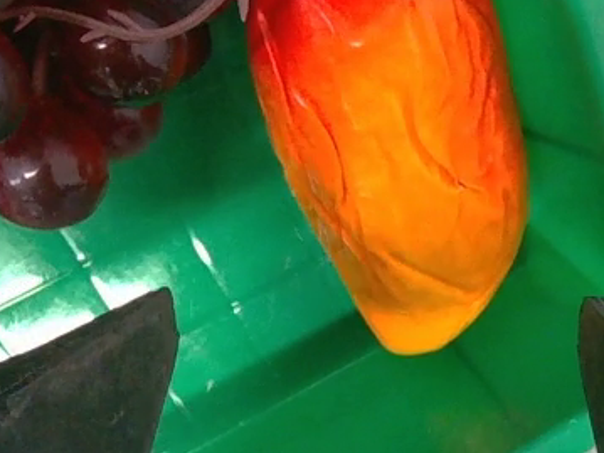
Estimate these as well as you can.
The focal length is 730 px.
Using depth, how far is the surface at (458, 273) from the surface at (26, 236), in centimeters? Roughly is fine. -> About 10 cm.
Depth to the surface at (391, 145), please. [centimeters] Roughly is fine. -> About 14 cm.
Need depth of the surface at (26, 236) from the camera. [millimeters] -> About 184 mm.
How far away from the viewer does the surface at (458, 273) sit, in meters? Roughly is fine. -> About 0.16 m.
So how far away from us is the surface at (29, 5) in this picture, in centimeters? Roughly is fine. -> About 12 cm.
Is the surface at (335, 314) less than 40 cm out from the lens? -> Yes.
